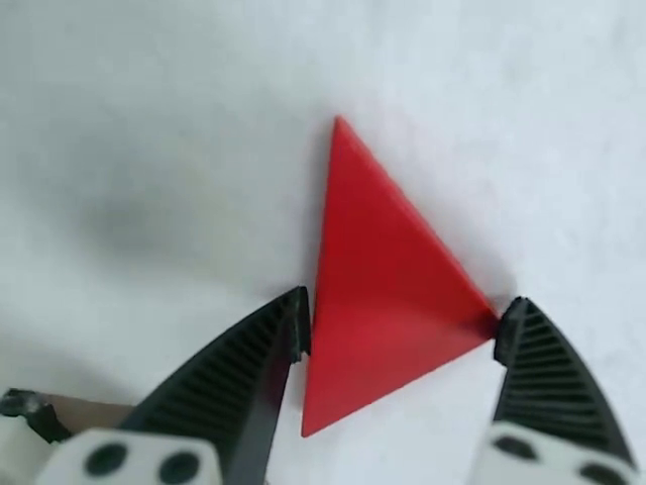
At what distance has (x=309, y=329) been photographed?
126 mm

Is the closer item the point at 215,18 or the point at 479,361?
the point at 215,18

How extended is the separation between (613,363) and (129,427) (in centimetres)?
12.3

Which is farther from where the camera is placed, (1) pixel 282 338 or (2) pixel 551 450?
(1) pixel 282 338

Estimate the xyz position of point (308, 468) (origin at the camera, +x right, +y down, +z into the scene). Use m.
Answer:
(-0.008, 0.078, 0.158)

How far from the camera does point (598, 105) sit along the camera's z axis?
97 millimetres

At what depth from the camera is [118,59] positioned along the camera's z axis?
9.9 cm

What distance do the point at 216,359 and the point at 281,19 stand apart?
72 millimetres

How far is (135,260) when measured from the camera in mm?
123

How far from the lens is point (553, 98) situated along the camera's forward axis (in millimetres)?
97

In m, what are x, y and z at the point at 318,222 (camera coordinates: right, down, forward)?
(-0.004, -0.005, 0.114)

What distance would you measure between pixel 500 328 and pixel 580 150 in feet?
0.153

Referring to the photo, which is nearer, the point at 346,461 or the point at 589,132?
the point at 589,132

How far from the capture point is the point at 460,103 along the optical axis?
9.8cm

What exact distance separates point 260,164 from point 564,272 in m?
0.080

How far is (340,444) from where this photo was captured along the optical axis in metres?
0.152

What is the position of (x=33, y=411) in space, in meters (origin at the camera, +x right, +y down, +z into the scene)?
(-0.097, 0.055, 0.148)

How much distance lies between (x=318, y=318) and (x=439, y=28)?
75 millimetres

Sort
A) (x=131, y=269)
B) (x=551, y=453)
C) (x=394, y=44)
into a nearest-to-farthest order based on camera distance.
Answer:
(x=551, y=453) → (x=394, y=44) → (x=131, y=269)

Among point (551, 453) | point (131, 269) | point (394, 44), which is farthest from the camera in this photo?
point (131, 269)

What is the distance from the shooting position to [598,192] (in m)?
0.105

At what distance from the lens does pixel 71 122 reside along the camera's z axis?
10.7cm

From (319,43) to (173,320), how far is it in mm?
85
